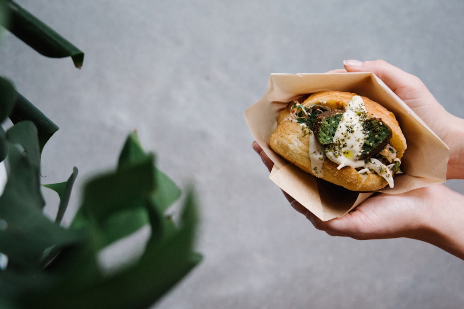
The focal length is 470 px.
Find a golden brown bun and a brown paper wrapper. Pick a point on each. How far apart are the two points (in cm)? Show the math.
Golden brown bun: at (300, 141), depth ≈ 42.3 cm
Brown paper wrapper: at (324, 192), depth ≈ 45.7 cm
Gap in the image plane ≈ 5.7 cm
Depth gap = 45.7 - 42.3 = 3.4 cm
Straight-line distance = sqrt(gap in the image plane^2 + depth gap^2) = sqrt(5.7^2 + 3.4^2) = 6.6 cm
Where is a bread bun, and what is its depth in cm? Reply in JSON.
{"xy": [349, 162], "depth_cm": 40.1}
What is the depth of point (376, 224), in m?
0.432
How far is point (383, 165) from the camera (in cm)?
40.9
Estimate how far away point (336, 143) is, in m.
0.399
